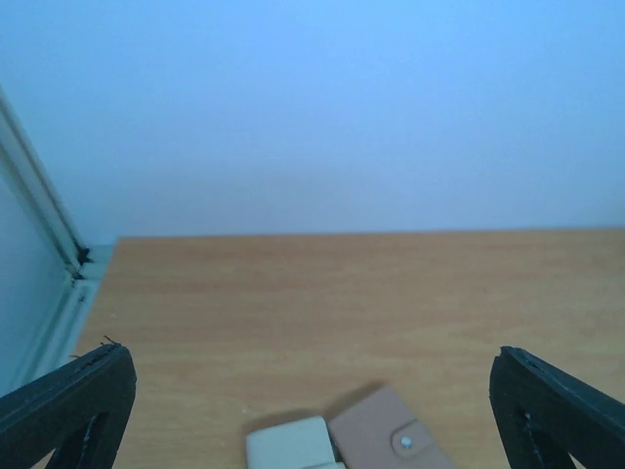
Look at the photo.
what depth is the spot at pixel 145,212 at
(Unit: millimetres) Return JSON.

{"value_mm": 508}

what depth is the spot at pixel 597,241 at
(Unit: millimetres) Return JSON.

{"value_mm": 568}

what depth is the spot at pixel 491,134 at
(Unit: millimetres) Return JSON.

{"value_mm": 465}

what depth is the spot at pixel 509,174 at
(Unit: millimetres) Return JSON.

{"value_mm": 511}

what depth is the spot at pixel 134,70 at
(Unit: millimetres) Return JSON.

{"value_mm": 381}

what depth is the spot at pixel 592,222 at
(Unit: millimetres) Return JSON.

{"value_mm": 588}

